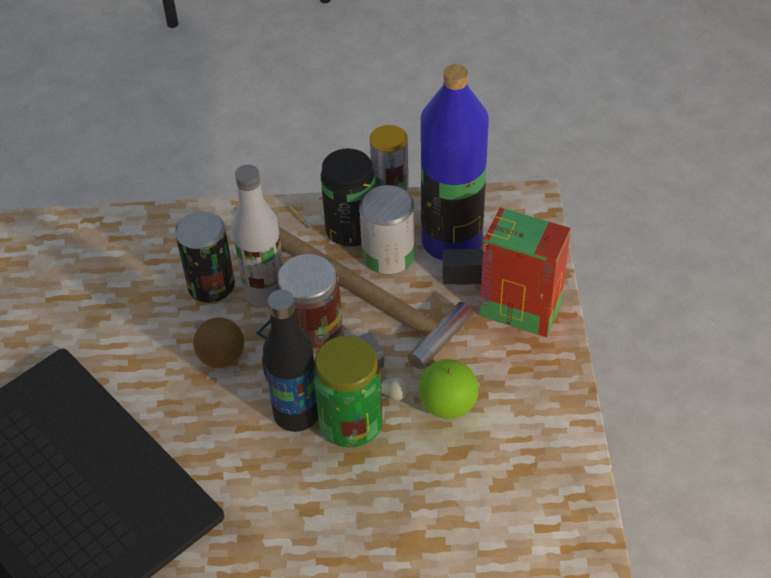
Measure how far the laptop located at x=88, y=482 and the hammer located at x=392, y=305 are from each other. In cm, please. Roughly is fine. My estimate is 46 centimetres.
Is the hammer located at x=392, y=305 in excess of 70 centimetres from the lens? Yes
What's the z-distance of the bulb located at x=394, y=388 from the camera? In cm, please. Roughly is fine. Somewhere near 164 centimetres.
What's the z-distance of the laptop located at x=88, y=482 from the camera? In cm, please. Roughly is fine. Maybe 158 centimetres.
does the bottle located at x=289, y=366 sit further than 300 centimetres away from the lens No
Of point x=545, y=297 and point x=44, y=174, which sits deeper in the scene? Looks like point x=44, y=174.
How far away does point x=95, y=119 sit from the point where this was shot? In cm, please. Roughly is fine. 294 centimetres or so.
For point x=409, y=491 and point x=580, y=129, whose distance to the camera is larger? Point x=580, y=129 is deeper.
